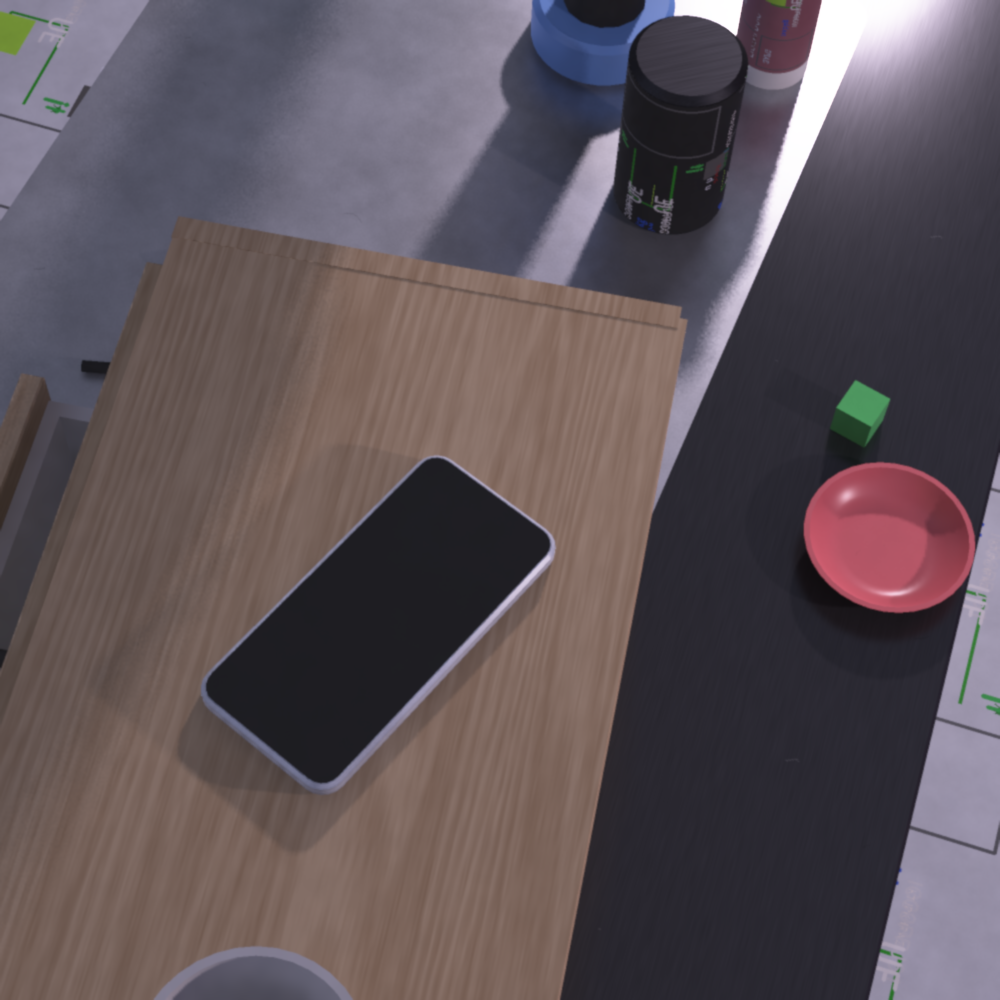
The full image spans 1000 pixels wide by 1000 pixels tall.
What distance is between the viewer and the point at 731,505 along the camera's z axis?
113.7cm

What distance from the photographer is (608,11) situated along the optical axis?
1.249 meters

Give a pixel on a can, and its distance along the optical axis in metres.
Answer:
[678,123], 1.137 metres

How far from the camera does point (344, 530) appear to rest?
84.4 centimetres

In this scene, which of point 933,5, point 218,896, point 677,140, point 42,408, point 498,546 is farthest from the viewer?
point 933,5

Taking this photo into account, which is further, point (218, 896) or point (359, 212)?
point (359, 212)

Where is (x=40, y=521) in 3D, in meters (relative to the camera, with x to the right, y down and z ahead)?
(-0.231, 0.011, 1.044)

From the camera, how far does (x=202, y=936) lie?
75.8 cm

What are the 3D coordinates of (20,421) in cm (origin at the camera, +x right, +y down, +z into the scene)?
(-23.5, -3.8, 101.8)

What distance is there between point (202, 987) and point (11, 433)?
43.2cm

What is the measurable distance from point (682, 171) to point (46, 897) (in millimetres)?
591

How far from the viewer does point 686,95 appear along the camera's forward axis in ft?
3.683

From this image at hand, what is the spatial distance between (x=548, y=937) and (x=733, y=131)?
56.0cm

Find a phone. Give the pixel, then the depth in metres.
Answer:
(377, 624), 0.814 metres

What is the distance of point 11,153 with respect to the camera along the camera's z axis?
7.124ft

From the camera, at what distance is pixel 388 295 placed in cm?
90.3

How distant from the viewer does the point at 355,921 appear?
763mm

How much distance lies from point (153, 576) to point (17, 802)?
0.348ft

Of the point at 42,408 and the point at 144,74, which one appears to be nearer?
the point at 42,408
